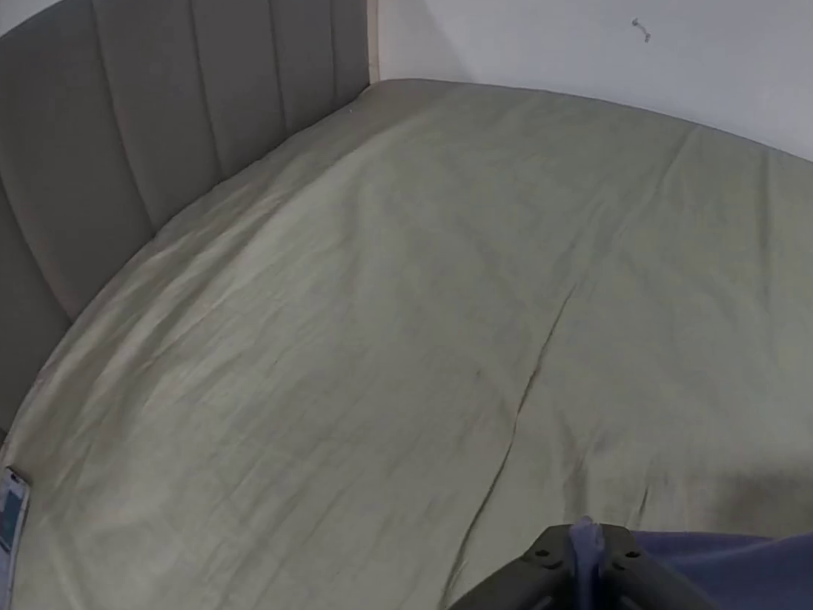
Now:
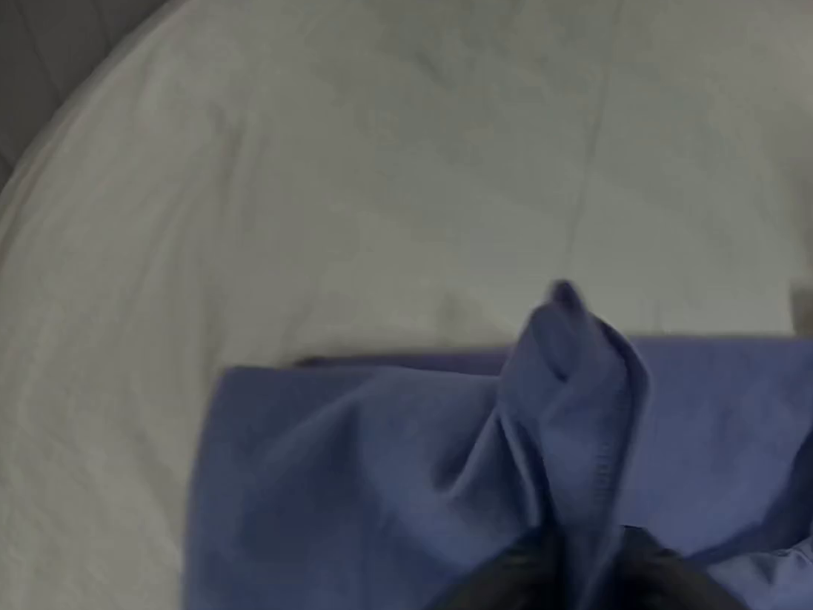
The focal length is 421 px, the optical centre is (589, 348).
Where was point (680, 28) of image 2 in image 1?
out of view
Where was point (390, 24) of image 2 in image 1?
[665, 327]
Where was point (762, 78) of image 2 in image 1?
out of view
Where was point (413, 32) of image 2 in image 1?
[692, 351]
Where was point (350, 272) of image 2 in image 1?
out of view
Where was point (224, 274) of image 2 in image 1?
out of view
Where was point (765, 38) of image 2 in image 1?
out of view
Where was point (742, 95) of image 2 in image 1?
out of view
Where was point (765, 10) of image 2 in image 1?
out of view
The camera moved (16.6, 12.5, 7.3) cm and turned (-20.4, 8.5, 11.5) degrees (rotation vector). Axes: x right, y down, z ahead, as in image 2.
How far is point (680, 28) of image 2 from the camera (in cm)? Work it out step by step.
Same point in image 1: out of view, so can't triangulate
Depth by eye ≈ 33.6 cm
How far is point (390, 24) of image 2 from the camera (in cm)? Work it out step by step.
Same point in image 1: (665, 327)
Lens distortion: too large to triangulate
Depth by eye ≈ 26.3 cm
